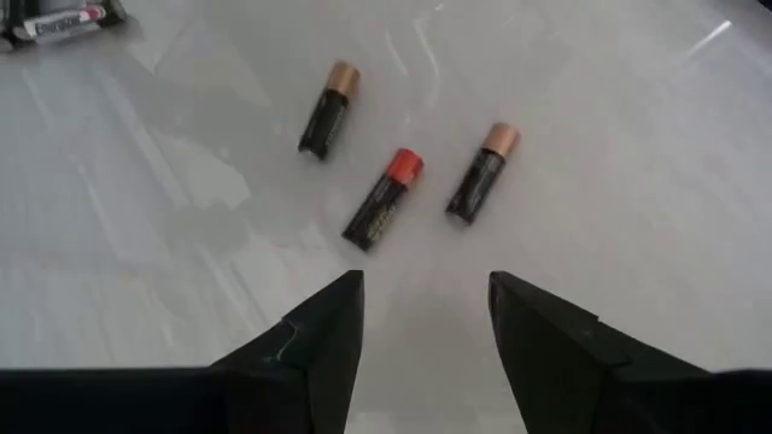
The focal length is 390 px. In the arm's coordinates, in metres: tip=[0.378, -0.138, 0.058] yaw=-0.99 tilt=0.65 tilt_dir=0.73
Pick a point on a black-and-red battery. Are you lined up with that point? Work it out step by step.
Black-and-red battery: pixel (39, 22)
Going straight down, the gripper lands at: (430, 301)
Error right in the image ≈ -0.217 m
Error up in the image ≈ 0.157 m
Image right, in the arm's axes = (cos(yaw), sin(yaw)) = (cos(-0.99), sin(-0.99)) = (0.549, -0.836)
Image up, in the arm's axes = (-sin(yaw), cos(yaw)) = (0.836, 0.549)
Move = error right × image right + error up × image up = -0.217 × (0.549, -0.836) + 0.157 × (0.836, 0.549) = (0.012, 0.268) m
New position = tip + move = (0.378, -0.138) + (0.012, 0.268) = (0.390, 0.130) m
Length of the move = √(0.012² + 0.268²) = 0.268 m
Lined up (within 0.02 m)? 0.268 ≥ 0.02, so no
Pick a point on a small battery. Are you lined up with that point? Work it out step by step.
Small battery: pixel (341, 88)
Going straight down, the gripper lands at: (430, 301)
Error right in the image ≈ -0.040 m
Error up in the image ≈ 0.100 m
Image right, in the arm's axes = (cos(yaw), sin(yaw)) = (cos(-0.99), sin(-0.99)) = (0.549, -0.836)
Image up, in the arm's axes = (-sin(yaw), cos(yaw)) = (0.836, 0.549)
Move = error right × image right + error up × image up = -0.040 × (0.549, -0.836) + 0.100 × (0.836, 0.549) = (0.062, 0.088) m
New position = tip + move = (0.378, -0.138) + (0.062, 0.088) = (0.440, -0.050) m
Length of the move = √(0.062² + 0.088²) = 0.108 m
Lined up (within 0.02 m)? 0.108 ≥ 0.02, so no
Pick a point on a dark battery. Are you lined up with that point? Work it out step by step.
Dark battery: pixel (363, 233)
Going straight down, the gripper lands at: (430, 301)
Error right in the image ≈ -0.027 m
Error up in the image ≈ 0.028 m
Image right, in the arm's axes = (cos(yaw), sin(yaw)) = (cos(-0.99), sin(-0.99)) = (0.549, -0.836)
Image up, in the arm's axes = (-sin(yaw), cos(yaw)) = (0.836, 0.549)
Move = error right × image right + error up × image up = -0.027 × (0.549, -0.836) + 0.028 × (0.836, 0.549) = (0.009, 0.038) m
New position = tip + move = (0.378, -0.138) + (0.009, 0.038) = (0.387, -0.100) m
Length of the move = √(0.009² + 0.038²) = 0.039 m
Lined up (within 0.02 m)? 0.039 ≥ 0.02, so no
